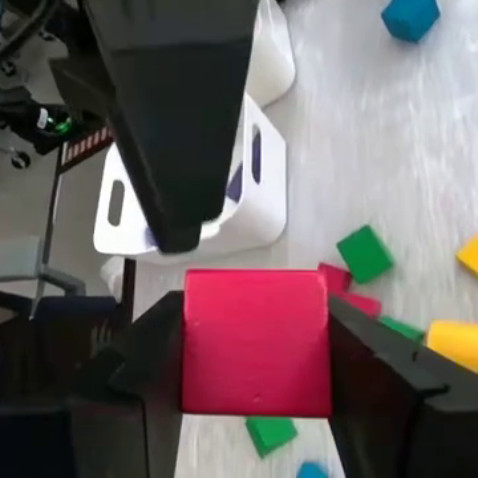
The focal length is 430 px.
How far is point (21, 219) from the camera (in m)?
2.659
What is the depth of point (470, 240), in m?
0.288
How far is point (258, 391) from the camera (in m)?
0.088
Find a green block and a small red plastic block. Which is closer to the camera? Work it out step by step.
Green block: at (361, 247), depth ≈ 33.1 cm
Small red plastic block: at (255, 311), depth ≈ 9.1 cm
Depths: 9.1 < 33.1
Closer: small red plastic block
